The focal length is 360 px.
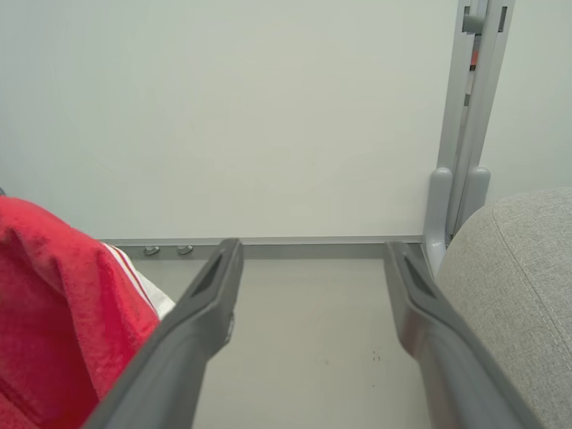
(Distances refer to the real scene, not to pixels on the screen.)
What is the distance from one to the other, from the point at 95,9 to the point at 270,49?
0.280 metres

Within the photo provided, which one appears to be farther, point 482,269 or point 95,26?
point 95,26

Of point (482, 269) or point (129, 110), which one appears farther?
point (129, 110)

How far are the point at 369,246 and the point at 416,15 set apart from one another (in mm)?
475

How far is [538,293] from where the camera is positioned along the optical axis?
0.256 metres

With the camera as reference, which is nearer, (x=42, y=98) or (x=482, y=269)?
(x=482, y=269)

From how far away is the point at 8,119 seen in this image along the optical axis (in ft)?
2.211

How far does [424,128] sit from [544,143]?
7.98 inches

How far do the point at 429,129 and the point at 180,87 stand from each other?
43.0 centimetres

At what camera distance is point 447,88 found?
553 mm

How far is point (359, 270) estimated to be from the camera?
0.753 meters

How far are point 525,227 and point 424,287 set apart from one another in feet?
0.940

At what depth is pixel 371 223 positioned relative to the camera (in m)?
0.708

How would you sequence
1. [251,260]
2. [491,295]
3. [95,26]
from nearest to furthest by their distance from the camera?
[491,295] → [95,26] → [251,260]

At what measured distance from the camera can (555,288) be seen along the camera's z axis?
24.9 cm

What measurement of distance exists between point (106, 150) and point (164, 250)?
29.2 centimetres

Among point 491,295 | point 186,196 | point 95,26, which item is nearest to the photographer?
point 491,295

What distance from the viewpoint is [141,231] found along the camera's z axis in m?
0.793

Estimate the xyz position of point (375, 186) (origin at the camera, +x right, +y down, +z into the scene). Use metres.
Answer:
(0.173, -0.052, 0.663)

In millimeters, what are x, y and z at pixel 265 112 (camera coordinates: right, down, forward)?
(-33, -175, 613)

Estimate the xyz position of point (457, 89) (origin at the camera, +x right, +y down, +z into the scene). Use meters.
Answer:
(0.276, -0.200, 0.552)

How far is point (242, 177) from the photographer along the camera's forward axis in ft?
2.259

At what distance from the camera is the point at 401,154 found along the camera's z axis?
62.2 cm
